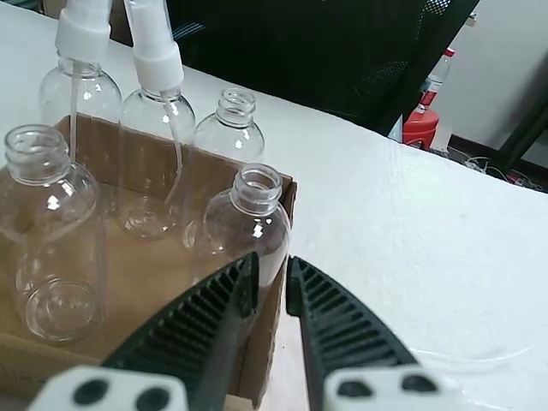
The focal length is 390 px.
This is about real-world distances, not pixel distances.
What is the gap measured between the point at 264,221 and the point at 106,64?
340mm

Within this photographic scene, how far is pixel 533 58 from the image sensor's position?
1.920 metres

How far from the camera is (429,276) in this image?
302 millimetres

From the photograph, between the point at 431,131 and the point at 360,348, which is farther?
the point at 431,131

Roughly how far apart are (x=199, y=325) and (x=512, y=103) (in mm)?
2429

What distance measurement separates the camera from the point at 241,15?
0.538 metres

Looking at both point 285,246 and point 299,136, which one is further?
point 299,136

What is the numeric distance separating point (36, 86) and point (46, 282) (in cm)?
24.3

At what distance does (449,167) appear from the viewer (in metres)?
0.443

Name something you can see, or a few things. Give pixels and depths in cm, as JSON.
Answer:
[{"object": "uncapped bottle", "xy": [243, 224], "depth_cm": 15.2}]

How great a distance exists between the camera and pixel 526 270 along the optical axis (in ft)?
1.128

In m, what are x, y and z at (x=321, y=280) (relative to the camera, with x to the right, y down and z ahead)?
(0.012, 0.023, 0.118)

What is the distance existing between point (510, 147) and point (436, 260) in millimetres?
2181

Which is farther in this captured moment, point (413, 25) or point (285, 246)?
point (413, 25)

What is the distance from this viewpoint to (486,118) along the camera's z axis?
7.124ft

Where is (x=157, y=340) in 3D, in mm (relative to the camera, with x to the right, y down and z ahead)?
(-29, 32, 92)

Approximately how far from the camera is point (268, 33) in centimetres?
54.6

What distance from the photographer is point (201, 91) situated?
0.416 meters
